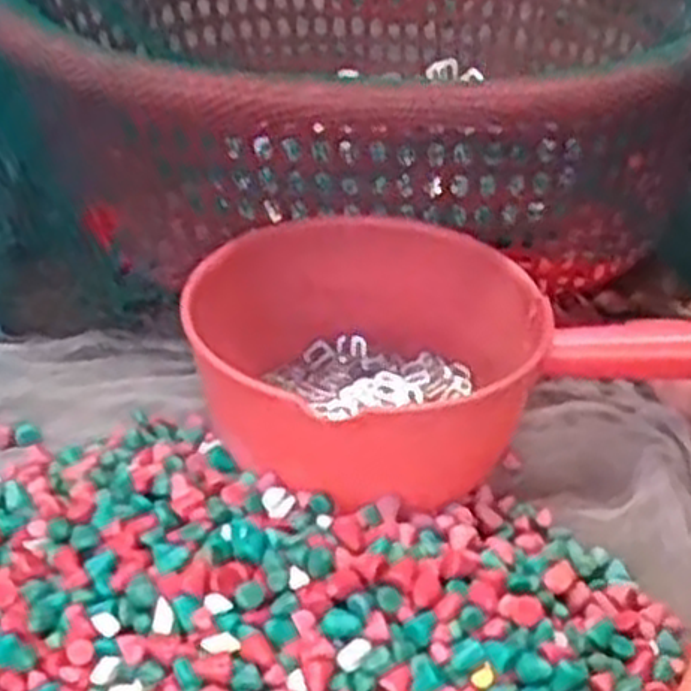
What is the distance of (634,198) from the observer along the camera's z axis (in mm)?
703

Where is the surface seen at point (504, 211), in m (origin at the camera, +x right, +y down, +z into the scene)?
(0.095, -0.080, 0.682)

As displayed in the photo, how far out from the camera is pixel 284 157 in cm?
63.5

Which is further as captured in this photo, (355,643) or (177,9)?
(177,9)

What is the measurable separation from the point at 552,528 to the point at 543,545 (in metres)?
0.014

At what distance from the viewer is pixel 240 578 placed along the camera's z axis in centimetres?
53.2

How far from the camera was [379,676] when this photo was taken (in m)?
0.505

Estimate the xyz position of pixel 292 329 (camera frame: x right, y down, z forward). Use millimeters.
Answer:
(-31, -9, 701)

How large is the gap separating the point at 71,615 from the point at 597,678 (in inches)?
9.58

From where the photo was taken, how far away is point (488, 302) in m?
0.654

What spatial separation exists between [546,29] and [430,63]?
0.101 metres

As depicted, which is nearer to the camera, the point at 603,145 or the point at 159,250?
the point at 603,145

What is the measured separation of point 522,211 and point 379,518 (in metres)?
0.218

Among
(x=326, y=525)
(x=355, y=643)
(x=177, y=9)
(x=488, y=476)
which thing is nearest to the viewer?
(x=355, y=643)

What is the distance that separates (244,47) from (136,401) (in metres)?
0.369

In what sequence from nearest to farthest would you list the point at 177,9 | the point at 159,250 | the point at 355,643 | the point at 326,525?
the point at 355,643 → the point at 326,525 → the point at 159,250 → the point at 177,9

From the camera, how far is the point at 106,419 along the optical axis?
0.703 metres

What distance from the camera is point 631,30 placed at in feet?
2.836

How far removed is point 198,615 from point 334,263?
245 mm

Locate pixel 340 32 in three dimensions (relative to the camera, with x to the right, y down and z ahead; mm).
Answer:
(-2, -257, 969)

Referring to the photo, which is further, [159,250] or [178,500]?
[159,250]

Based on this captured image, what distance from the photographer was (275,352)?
70.3 centimetres

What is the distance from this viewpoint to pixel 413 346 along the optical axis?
0.711m
